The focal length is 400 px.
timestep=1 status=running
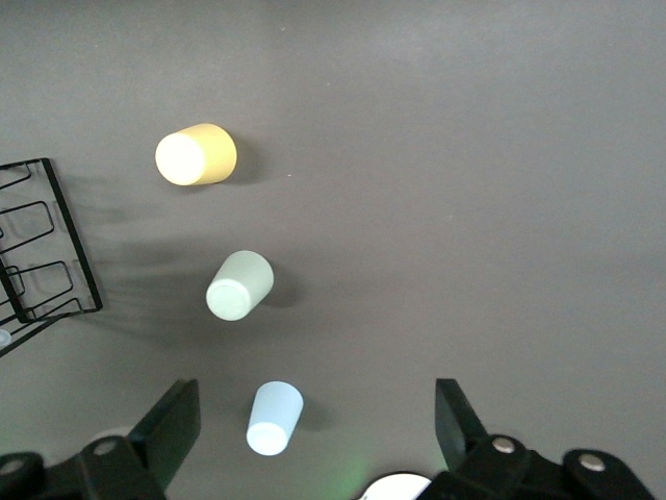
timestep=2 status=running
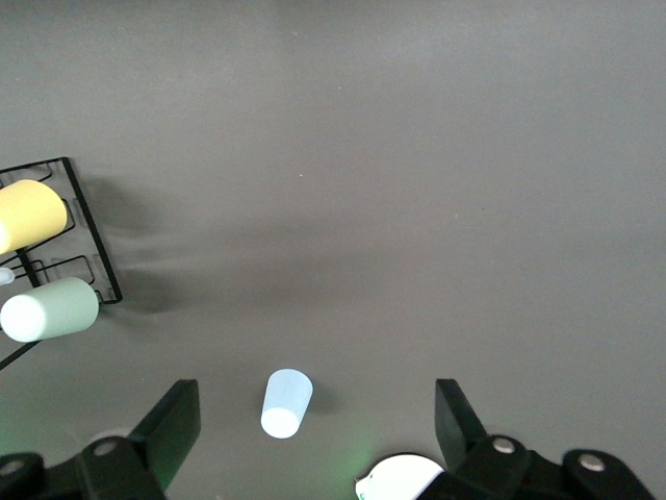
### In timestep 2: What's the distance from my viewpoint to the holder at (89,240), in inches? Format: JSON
{"value_in": 23.7}

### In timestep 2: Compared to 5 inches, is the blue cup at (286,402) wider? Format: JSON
{"value": false}

